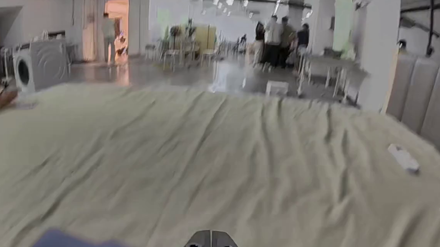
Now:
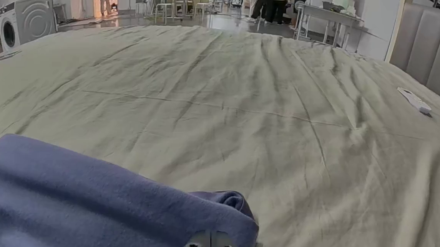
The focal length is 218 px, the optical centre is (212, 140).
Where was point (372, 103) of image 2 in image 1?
[358, 173]
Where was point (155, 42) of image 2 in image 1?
[165, 111]
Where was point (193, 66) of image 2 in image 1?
[200, 145]
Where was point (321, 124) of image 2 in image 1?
[306, 203]
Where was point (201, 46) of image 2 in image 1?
[207, 118]
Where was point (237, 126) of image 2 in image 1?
[234, 213]
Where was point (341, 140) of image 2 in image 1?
[321, 220]
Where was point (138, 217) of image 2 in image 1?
out of view
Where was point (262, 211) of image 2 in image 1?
out of view
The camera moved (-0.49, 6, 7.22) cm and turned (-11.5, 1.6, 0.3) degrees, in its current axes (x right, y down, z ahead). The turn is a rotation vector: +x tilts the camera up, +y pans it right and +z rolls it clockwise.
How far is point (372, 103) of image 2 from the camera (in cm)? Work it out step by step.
In image 1: (358, 173)
Lens distortion: too large to triangulate
Depth ≈ 35.8 cm
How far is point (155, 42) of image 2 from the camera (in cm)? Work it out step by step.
In image 1: (165, 111)
Lens distortion: too large to triangulate
Depth ≈ 59.3 cm
